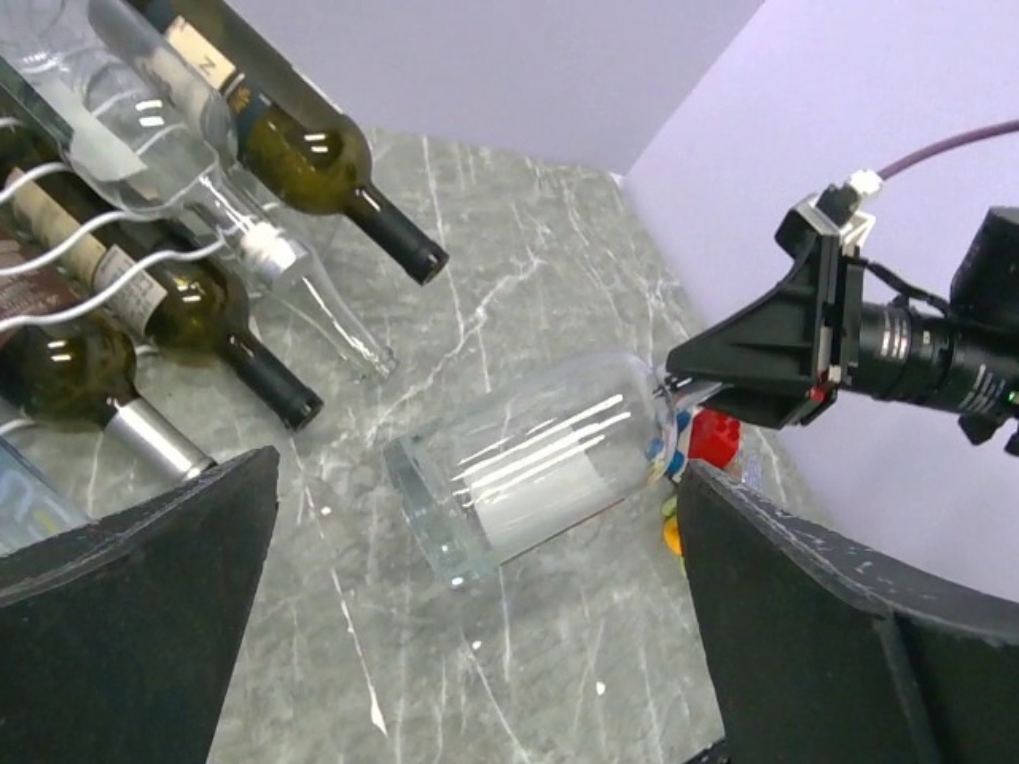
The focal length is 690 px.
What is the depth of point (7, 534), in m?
0.322
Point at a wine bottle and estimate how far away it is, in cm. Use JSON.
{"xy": [301, 142], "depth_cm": 44.7}
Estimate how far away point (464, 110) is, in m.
0.823
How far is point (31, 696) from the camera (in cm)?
6.9
